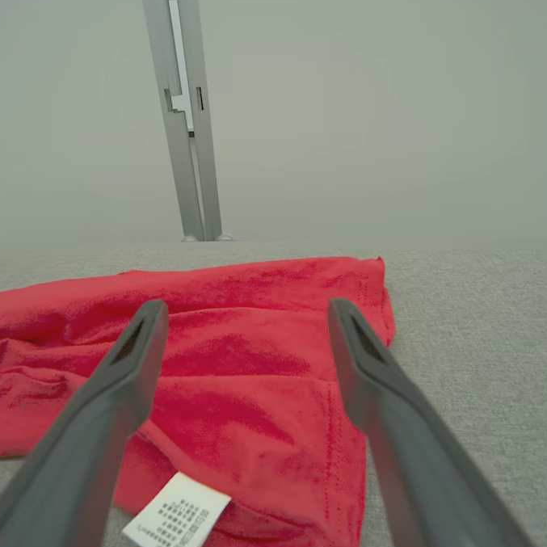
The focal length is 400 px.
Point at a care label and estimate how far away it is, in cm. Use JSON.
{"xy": [177, 519], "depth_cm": 14.5}
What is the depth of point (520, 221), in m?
0.685
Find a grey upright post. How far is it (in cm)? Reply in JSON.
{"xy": [175, 117], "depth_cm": 68.0}
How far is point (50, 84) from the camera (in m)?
0.678
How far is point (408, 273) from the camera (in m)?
0.352
